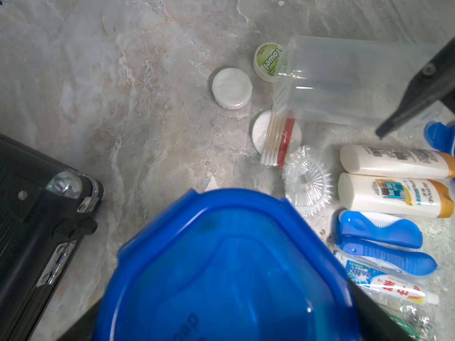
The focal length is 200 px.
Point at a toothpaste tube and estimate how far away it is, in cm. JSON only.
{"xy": [367, 276], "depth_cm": 21.9}
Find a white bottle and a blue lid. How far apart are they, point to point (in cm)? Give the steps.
White bottle: at (365, 160), depth ~ 22.1 cm
Blue lid: at (261, 288), depth ~ 6.5 cm
Gap across the image ~ 14.2 cm
Depth gap = 22.1 - 6.5 = 15.6 cm
Straight-line distance = sqrt(gap across the image**2 + depth gap**2) = sqrt(14.2**2 + 15.6**2) = 21.1 cm
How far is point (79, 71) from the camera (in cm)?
22.8
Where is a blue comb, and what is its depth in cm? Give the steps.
Pixel: (385, 228)
Opposite edges: (339, 220), (422, 235)
Apparent size = sqrt((422 - 339)**2 + (235 - 220)**2) = 84 px
Physical size ~ 9.9 cm
Distance = focal length * physical size / apparent size = 200 * 9.9 / 84 = 23.6 cm
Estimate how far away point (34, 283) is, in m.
0.151
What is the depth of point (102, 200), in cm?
19.7
